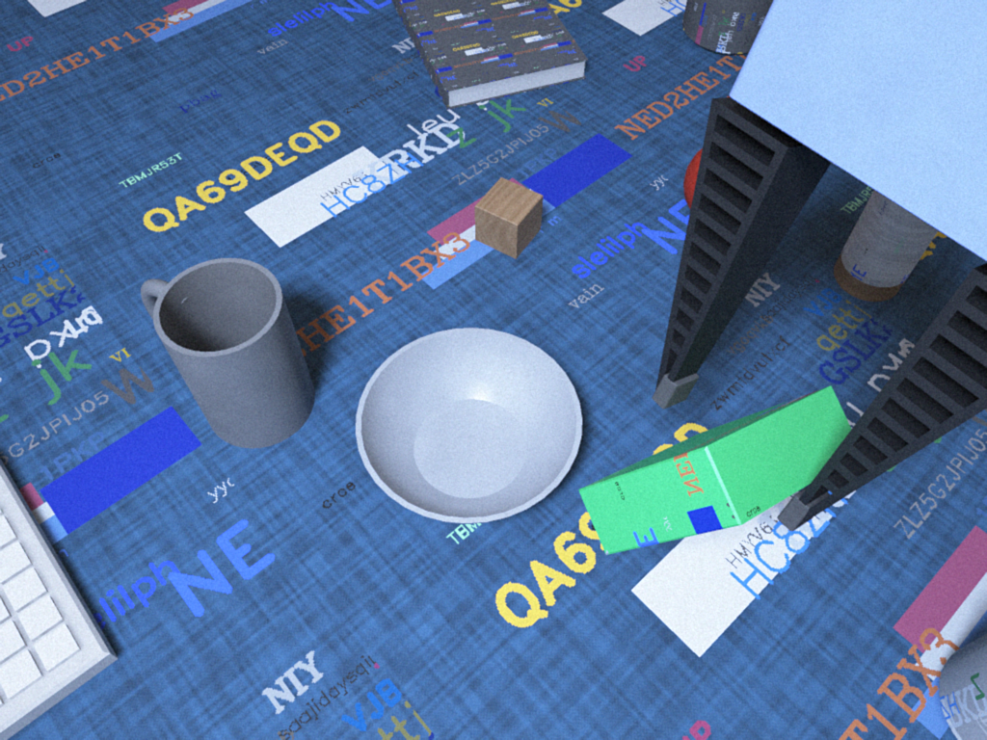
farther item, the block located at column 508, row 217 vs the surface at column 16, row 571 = block located at column 508, row 217
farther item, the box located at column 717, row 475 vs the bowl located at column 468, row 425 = bowl
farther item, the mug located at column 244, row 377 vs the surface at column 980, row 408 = mug located at column 244, row 377
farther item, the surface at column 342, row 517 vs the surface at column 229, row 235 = surface at column 229, row 235
